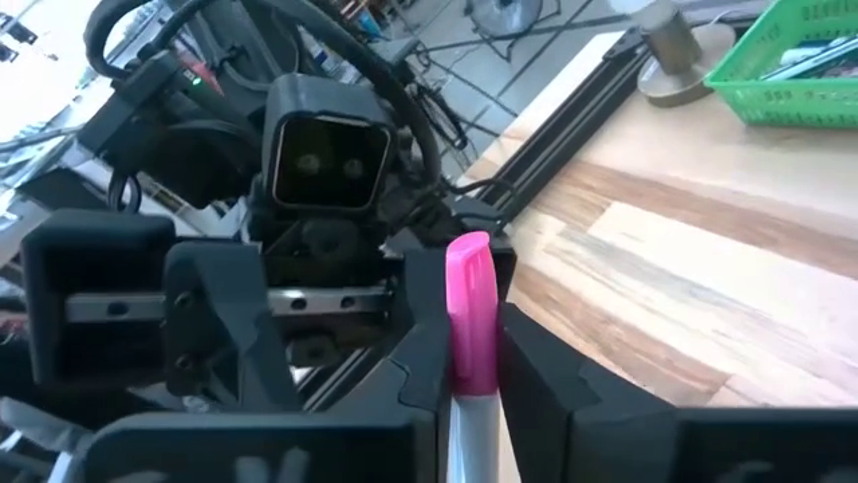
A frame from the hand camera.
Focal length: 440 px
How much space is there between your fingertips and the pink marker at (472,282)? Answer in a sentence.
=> It's 0.018 m.
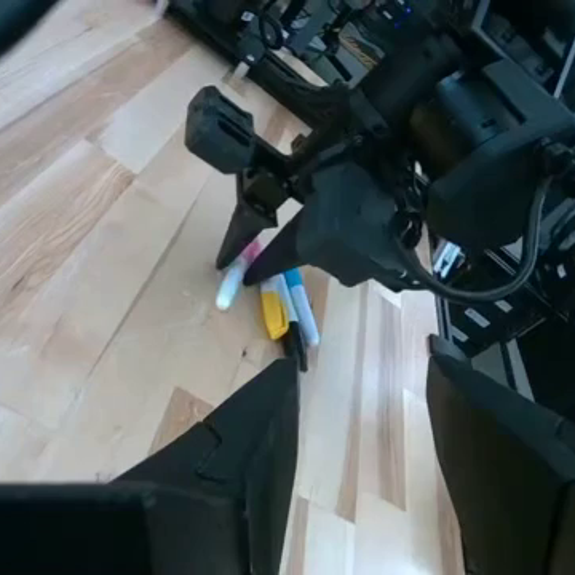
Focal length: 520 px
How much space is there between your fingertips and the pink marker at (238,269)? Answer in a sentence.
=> It's 0.280 m.
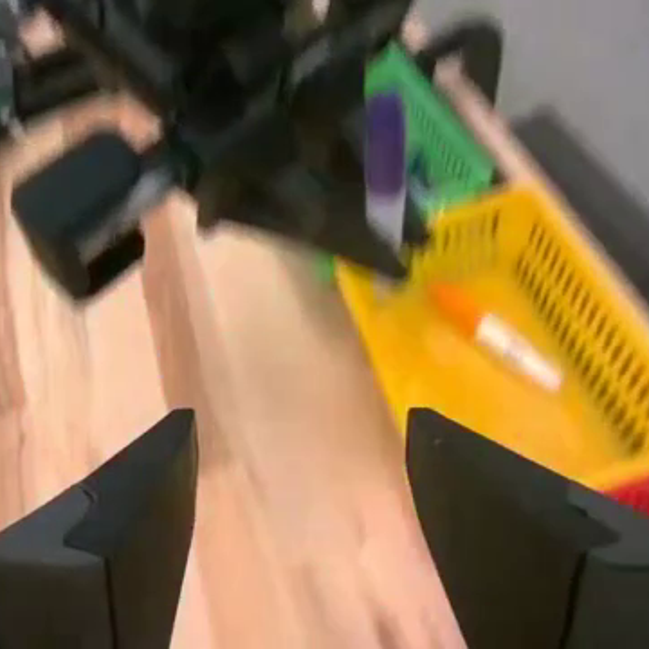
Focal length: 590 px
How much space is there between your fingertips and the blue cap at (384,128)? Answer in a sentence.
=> It's 0.134 m.
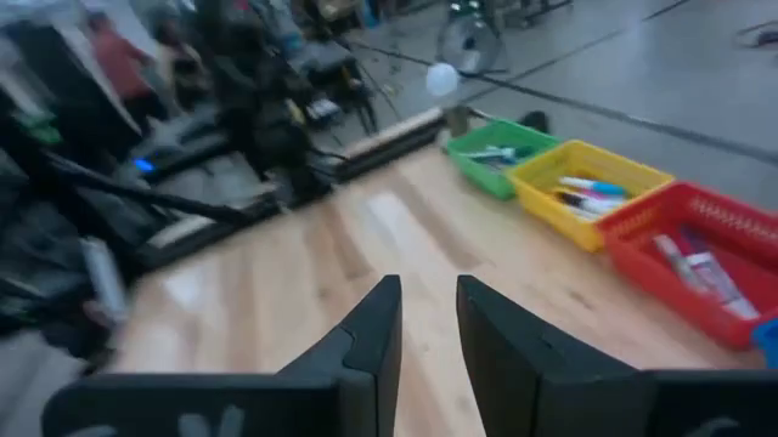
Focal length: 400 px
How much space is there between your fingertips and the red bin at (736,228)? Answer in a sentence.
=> It's 0.403 m.
